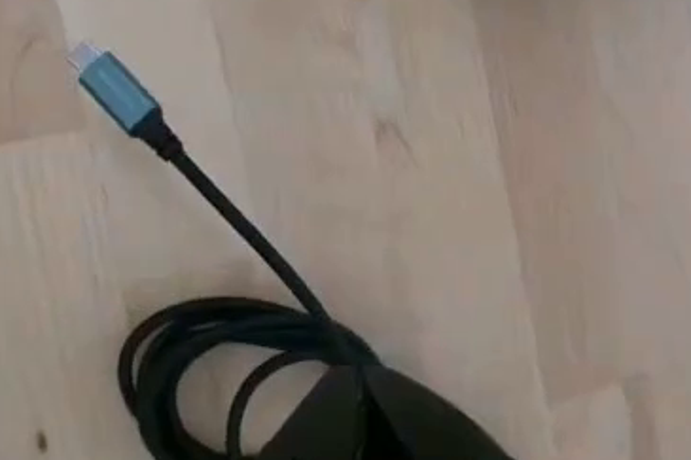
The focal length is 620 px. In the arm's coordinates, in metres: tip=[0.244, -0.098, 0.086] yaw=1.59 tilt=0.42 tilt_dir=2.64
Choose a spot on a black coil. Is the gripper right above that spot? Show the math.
Black coil: at (320, 330)
Spot straight below the gripper: (265, 345)
Gap right in the picture ≈ 0.019 m
Gap up in the picture ≈ 0.005 m
Picture right, in the arm's axes = (cos(yaw), sin(yaw)) = (cos(1.59), sin(1.59)) = (-0.019, 1.000)
Picture up, in the arm's axes = (-sin(yaw), cos(yaw)) = (-1.000, -0.019)
Move = gap right × picture right + gap up × picture up = 0.019 × (-0.019, 1.000) + 0.005 × (-1.000, -0.019) = (-0.005, 0.019) m
New position = tip + move = (0.244, -0.098) + (-0.005, 0.019) = (0.239, -0.079) m
Distance to move = √((-0.005)² + 0.019²) = 0.01965 m
Lined up (within 0.02 m)? 0.01965 < 0.02, so yes
